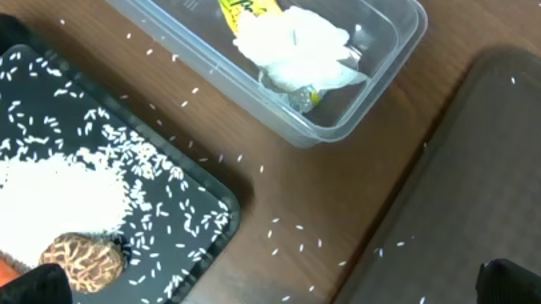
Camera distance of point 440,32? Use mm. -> 417 mm.
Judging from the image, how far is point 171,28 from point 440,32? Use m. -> 0.266 m.
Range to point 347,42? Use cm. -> 37.0 cm.
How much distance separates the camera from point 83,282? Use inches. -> 12.8 in.
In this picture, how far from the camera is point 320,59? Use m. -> 0.360 m.
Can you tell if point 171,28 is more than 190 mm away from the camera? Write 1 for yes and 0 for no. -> 1
